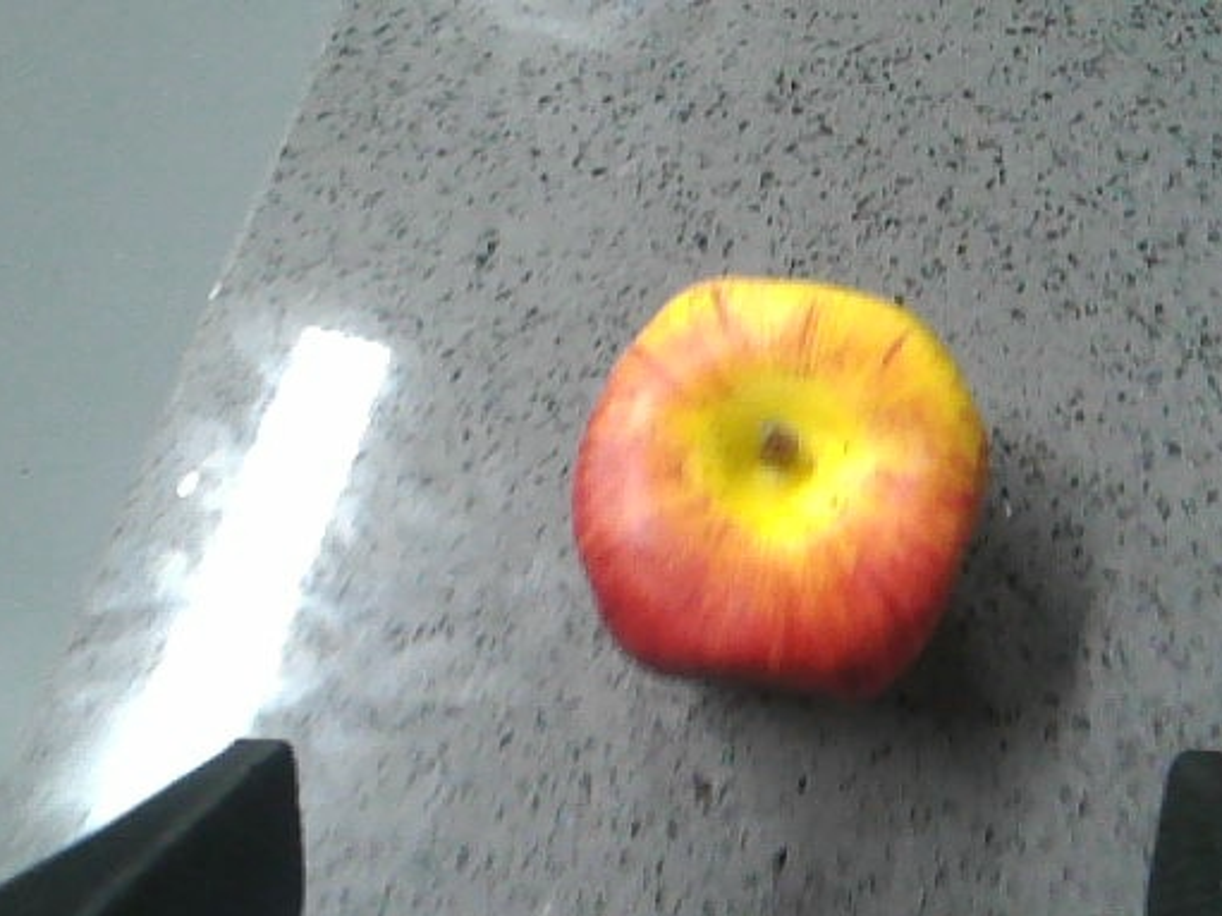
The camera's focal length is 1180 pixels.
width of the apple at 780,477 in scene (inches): 2.4
